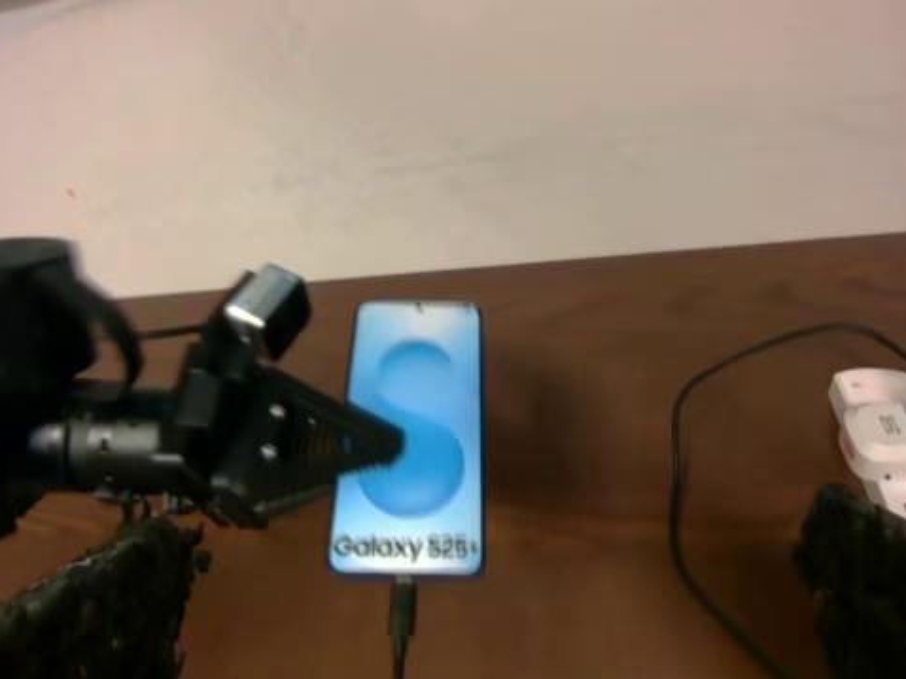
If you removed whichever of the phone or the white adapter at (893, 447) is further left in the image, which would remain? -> the white adapter
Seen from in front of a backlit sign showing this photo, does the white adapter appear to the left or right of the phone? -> right
